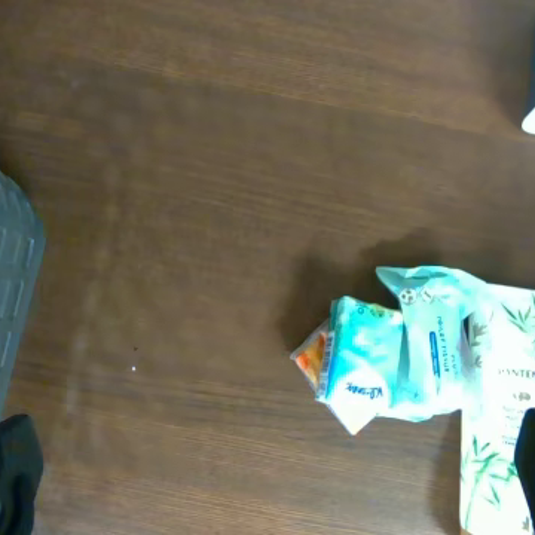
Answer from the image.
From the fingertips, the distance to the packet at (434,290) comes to 28.3 centimeters.
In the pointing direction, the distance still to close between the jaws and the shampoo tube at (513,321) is 24.4 centimeters.
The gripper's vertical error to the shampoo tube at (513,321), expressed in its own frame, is 12.7 centimeters down.
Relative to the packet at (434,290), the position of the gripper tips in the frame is lower.
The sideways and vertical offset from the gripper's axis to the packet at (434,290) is 11.3 centimeters to the right and 9.8 centimeters down.
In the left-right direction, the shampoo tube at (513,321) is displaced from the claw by 17.9 centimeters to the right.
